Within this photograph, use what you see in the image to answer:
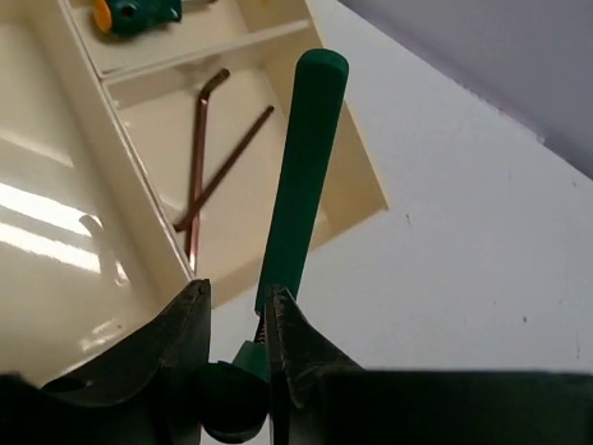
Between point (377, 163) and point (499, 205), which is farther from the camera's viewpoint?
point (499, 205)

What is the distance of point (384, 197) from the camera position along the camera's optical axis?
1.255 feet

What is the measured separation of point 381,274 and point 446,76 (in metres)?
0.239

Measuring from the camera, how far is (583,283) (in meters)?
0.658

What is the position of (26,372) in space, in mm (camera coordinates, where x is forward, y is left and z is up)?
(297, 169, -94)

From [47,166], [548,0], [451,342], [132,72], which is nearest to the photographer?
[132,72]

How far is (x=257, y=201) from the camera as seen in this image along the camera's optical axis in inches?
15.93

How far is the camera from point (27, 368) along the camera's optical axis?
0.977 ft

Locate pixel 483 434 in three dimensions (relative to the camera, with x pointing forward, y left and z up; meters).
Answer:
(0.032, -0.012, -0.013)

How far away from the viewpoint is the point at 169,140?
1.209ft

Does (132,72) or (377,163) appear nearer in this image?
(132,72)

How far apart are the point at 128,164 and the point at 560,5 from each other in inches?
15.32

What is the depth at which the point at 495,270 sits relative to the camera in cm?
56.5

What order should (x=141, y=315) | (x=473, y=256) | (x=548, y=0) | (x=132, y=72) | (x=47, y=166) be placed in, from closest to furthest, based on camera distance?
(x=132, y=72) < (x=47, y=166) < (x=141, y=315) < (x=548, y=0) < (x=473, y=256)

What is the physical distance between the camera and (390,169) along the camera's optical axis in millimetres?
494

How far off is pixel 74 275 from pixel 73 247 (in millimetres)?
19

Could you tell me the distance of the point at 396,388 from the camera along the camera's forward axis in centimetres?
3.5

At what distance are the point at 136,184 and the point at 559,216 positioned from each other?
21.62 inches

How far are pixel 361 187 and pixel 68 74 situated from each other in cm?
22.3

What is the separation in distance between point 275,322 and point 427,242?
42.5cm

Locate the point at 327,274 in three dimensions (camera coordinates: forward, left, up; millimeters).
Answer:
(438, -27, -45)

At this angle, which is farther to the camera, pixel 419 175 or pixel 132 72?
pixel 419 175

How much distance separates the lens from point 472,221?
0.552 metres
